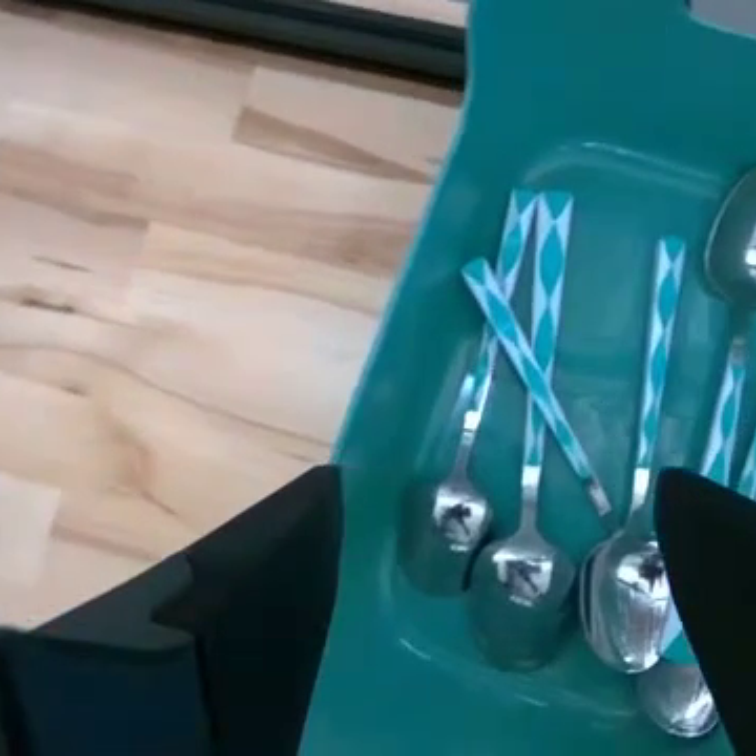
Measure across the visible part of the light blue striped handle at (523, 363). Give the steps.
True size ≈ 11.9 cm
Edges: (471, 261), (600, 516)
Size in pixels = √((600 - 471)² + (516 - 261)²) = 286 px
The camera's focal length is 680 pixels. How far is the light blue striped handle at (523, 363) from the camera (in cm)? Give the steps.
Depth = focal length × true size / size in pixels = 680 × 11.9 / 286 = 28.3 cm
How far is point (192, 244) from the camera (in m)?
0.319
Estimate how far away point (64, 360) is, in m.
0.315
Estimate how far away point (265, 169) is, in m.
0.322
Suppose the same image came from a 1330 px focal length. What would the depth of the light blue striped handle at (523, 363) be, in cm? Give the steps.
Depth = focal length × true size / size in pixels = 1330 × 11.9 / 286 = 55.3 cm
